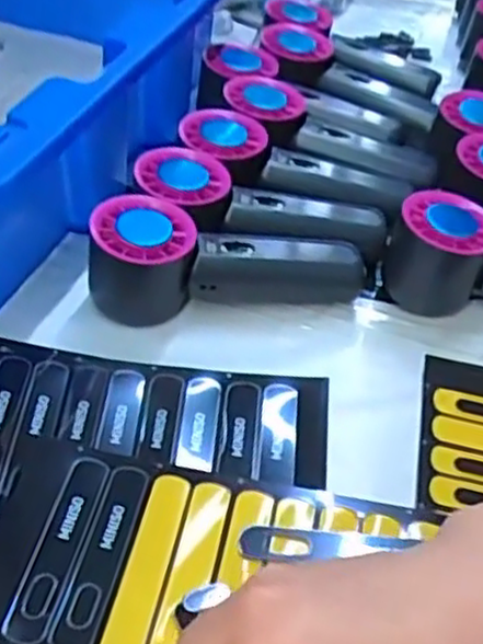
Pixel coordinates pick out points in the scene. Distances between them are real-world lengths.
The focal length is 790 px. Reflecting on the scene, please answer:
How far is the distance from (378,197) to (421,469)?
207 millimetres

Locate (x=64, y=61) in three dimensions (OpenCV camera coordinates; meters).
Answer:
(-0.147, -0.216, 0.665)

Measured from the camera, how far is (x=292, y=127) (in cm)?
54.5

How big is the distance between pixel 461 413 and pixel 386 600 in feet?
0.617

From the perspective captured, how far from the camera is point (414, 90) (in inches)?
24.43

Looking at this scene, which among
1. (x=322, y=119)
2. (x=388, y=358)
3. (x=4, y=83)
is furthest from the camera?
(x=4, y=83)

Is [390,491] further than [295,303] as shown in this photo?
No

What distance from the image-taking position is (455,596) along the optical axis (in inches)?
9.38

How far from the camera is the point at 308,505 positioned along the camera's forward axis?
356 millimetres

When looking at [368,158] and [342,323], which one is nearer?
[342,323]

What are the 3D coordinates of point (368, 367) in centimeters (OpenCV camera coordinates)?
(7.2, 2.6, 44.7)

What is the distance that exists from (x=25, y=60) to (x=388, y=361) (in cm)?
42.0

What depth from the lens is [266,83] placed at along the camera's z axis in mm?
562

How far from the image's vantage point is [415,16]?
791mm

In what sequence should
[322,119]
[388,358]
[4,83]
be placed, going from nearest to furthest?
[388,358] → [322,119] → [4,83]

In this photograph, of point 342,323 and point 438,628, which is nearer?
point 438,628

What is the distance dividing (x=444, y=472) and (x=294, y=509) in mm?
81

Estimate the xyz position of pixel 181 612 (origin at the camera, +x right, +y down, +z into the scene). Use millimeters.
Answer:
(-25, 119, 319)

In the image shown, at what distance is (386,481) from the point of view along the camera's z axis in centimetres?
39.2

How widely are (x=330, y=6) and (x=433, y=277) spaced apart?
1.321ft

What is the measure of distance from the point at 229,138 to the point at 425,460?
24.7 centimetres

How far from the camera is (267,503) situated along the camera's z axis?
14.03 inches

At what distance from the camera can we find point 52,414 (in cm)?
39.9
